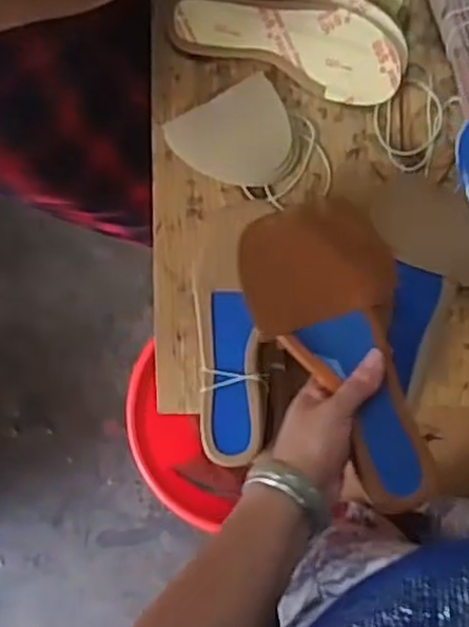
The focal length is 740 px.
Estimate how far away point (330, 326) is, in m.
0.558
